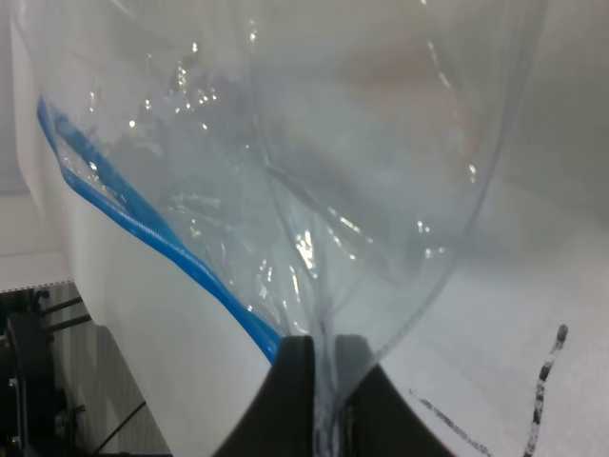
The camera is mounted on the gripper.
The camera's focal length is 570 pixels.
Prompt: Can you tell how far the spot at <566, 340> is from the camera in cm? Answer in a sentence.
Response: The depth of the spot at <566, 340> is 13.6cm.

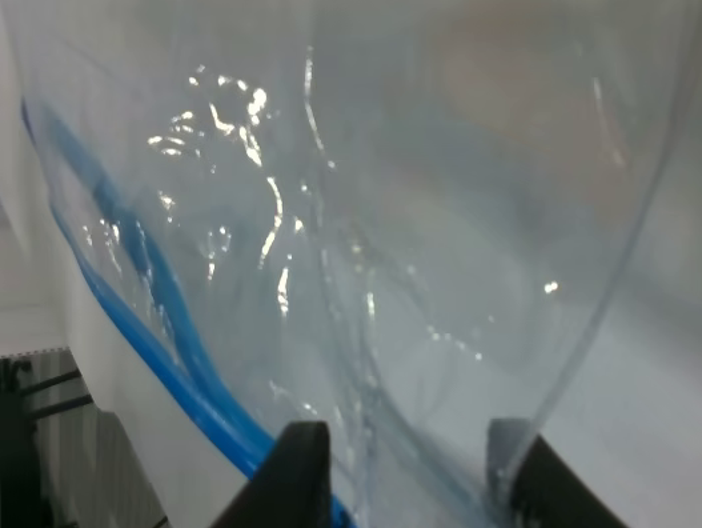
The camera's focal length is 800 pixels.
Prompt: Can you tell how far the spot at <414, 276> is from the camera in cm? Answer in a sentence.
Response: The depth of the spot at <414, 276> is 22.9cm.

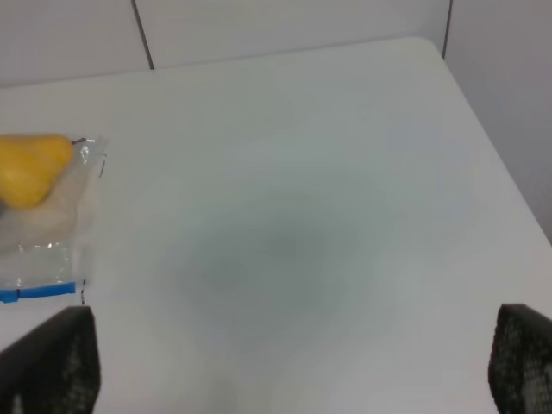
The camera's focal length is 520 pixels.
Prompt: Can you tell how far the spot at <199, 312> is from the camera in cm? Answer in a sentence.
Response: The depth of the spot at <199, 312> is 44.6cm.

